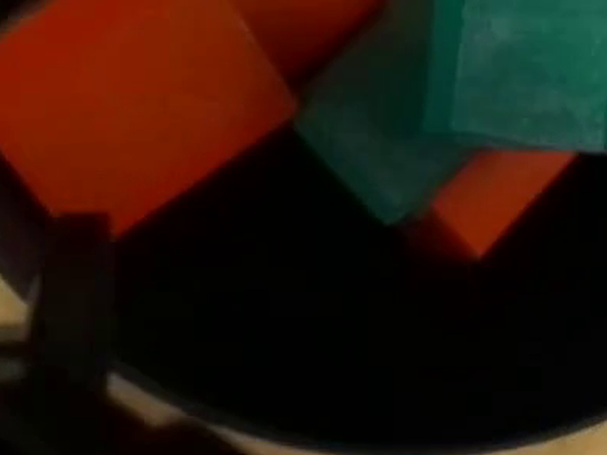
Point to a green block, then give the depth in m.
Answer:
(537, 39), 0.177 m

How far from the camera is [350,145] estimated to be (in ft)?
0.662

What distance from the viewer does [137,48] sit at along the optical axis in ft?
0.608

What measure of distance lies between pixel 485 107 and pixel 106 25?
62mm

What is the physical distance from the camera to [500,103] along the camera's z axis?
0.582ft

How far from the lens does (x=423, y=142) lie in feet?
0.655

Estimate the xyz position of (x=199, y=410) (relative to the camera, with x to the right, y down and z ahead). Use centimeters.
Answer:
(-1.6, 2.8, 17.4)

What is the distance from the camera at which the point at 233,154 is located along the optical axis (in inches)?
7.55

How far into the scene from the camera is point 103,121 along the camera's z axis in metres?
0.186

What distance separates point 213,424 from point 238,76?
0.057 meters

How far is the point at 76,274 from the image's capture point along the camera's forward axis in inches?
5.31

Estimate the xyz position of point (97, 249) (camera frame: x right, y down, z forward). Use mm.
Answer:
(-26, 3, 142)

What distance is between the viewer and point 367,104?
0.200 metres
